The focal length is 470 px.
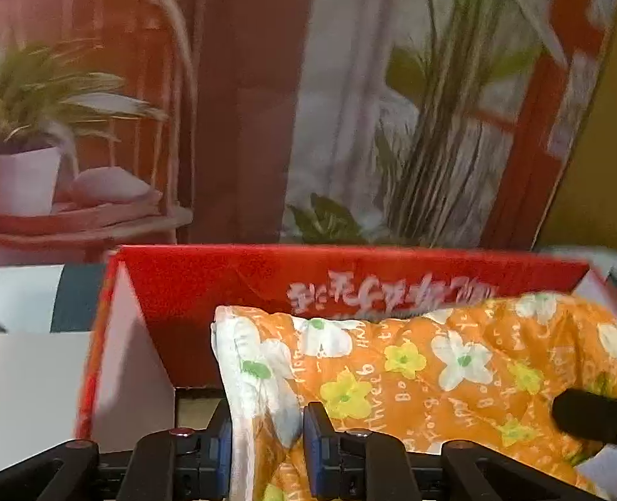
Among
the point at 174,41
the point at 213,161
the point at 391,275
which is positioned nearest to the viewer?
the point at 391,275

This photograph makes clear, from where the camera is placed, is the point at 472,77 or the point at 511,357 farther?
the point at 472,77

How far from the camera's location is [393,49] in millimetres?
457

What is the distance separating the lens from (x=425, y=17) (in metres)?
0.44

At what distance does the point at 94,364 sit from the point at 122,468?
10.2cm

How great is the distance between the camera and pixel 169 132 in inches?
18.35

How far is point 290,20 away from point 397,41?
115mm

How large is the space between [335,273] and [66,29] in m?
0.36

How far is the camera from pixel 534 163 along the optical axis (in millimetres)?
576

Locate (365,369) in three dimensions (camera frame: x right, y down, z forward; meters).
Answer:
(0.021, 0.043, 0.165)

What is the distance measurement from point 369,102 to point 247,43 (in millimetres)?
148

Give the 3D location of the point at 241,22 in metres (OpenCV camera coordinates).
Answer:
(-0.060, -0.225, 0.410)

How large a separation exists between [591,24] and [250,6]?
419mm

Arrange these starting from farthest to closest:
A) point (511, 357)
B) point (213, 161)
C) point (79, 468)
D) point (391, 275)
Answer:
point (213, 161)
point (391, 275)
point (511, 357)
point (79, 468)

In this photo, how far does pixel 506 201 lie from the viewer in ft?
2.00

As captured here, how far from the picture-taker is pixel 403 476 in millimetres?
78

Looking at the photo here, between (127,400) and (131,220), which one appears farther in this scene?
(131,220)

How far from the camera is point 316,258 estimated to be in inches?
9.51

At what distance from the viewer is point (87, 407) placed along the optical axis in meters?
0.15

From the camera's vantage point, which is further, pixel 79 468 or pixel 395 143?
pixel 395 143

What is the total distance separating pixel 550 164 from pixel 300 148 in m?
0.35

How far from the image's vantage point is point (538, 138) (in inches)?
21.75

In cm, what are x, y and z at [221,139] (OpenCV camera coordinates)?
(-9.2, -12.2, 48.6)
